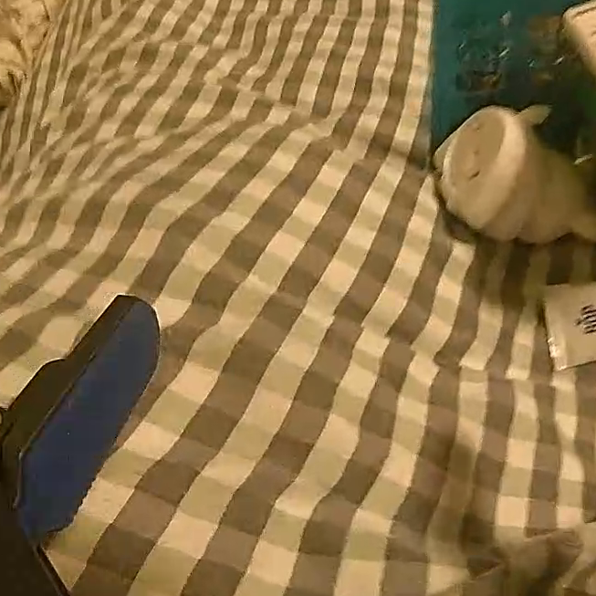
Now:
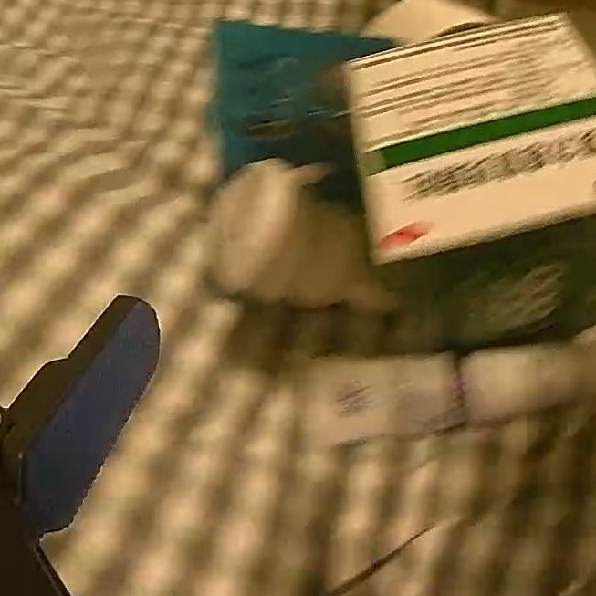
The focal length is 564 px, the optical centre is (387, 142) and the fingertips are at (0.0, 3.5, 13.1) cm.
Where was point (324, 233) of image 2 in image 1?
[550, 169]
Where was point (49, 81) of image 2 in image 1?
[229, 71]
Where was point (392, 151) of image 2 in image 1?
out of view
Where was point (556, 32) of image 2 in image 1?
out of view
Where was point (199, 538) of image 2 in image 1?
[482, 461]
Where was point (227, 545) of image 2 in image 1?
[506, 466]
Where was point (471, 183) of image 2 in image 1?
out of view
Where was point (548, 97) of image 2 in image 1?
out of view
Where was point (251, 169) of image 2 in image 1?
[479, 115]
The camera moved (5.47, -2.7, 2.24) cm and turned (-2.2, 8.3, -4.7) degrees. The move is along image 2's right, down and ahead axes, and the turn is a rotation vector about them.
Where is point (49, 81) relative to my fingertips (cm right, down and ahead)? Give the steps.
In image 1: (229, 71)
Lens distortion: too large to triangulate
Depth by eye ~ 26.9 cm
Right of the camera ~ -18.6 cm
Down from the camera ~ -3.4 cm
From the fingertips = (right, down, depth) - fingertips = (-18.6, -3.4, 26.9) - (0.0, 3.5, 13.1) = (-18.6, -6.9, 13.8) cm
Between the fingers? no
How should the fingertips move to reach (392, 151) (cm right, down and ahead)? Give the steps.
In image 1: out of view, so can't triangulate
Depth by eye ~ 16.0 cm
Right of the camera = (x - centre x) * depth / focal length = (392 - 387) * 16.0 / 564 = 0.1 cm
Down from the camera = (y - centre y) * depth / focal length = (151 - 142) * 16.0 / 564 = 0.3 cm
From the fingertips = (right, down, depth) - fingertips = (0.1, 0.3, 16.0) - (0.0, 3.5, 13.1) = (0.1, -3.2, 2.9) cm
Between the fingers? no
